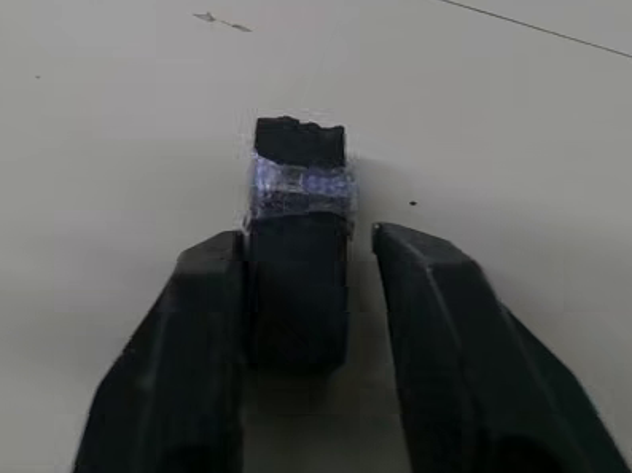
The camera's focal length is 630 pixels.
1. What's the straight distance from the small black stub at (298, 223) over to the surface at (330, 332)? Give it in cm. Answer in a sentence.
A straight line from the small black stub at (298, 223) to the surface at (330, 332) would be 1.7 centimetres long.
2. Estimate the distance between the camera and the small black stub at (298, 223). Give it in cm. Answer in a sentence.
The distance from the camera to the small black stub at (298, 223) comes out to 9.6 centimetres.
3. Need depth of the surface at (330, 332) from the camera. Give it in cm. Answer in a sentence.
Relative to the camera, the surface at (330, 332) sits at a depth of 9.2 centimetres.
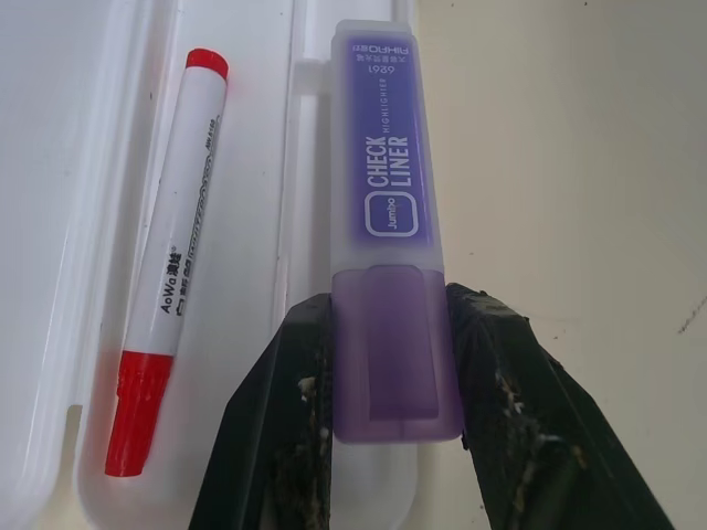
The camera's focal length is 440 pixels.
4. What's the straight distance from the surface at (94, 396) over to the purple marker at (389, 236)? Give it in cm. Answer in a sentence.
A straight line from the surface at (94, 396) to the purple marker at (389, 236) would be 9.5 centimetres long.
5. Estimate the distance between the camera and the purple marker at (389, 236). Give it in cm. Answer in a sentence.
The distance from the camera to the purple marker at (389, 236) comes out to 9.6 centimetres.
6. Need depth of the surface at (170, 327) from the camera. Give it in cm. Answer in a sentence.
Relative to the camera, the surface at (170, 327) sits at a depth of 12.5 centimetres.
